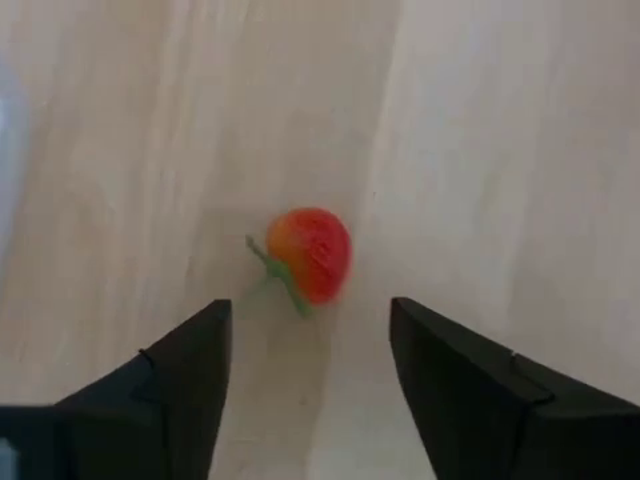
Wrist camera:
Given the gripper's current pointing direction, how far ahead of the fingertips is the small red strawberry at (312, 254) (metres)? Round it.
That'd be 0.02 m.

